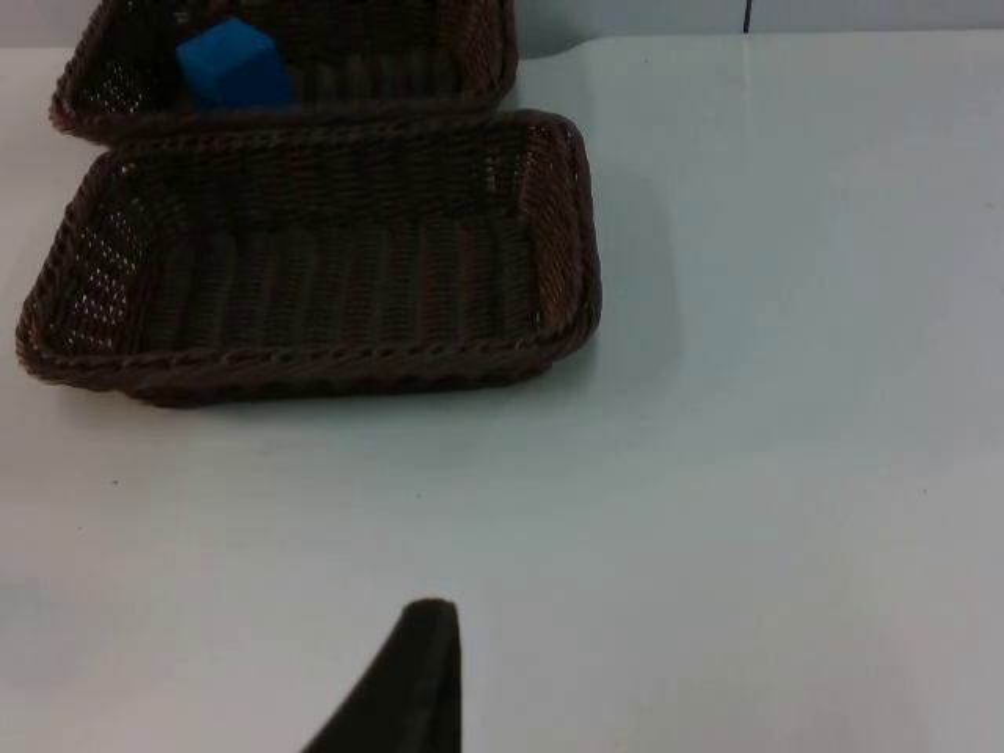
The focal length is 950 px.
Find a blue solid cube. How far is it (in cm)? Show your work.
Position in the image: (231, 63)
Opposite edges: (190, 90), (280, 54)
Span in pixels = √((280 - 190)² + (90 - 54)²) = 97 px
True span ≈ 6.4 cm
Depth = focal length · true span / span in pixels = 950 · 6.4 / 97 = 62.7 cm
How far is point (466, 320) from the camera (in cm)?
52.9
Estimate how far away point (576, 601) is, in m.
0.425
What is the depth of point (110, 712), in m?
0.412
